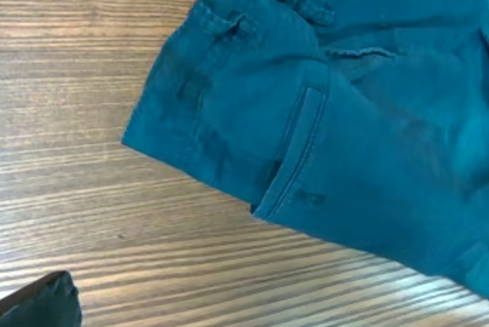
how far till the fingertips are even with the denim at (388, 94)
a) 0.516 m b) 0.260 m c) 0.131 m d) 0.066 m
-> b)
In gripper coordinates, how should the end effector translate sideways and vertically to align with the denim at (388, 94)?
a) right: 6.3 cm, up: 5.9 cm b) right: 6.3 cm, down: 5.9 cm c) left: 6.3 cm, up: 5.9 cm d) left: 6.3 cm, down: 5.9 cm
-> b)
